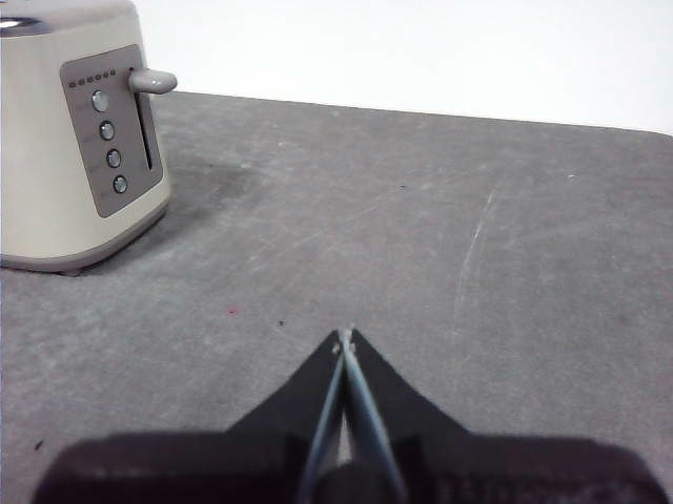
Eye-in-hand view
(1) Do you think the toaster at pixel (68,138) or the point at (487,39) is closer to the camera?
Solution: toaster at pixel (68,138)
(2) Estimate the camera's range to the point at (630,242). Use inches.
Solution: 16.7
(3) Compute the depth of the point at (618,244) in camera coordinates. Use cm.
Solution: 42.1
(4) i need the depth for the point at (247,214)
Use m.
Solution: 0.453
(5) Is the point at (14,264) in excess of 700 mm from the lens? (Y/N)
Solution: N.
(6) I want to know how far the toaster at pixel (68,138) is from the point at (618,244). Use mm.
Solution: 441
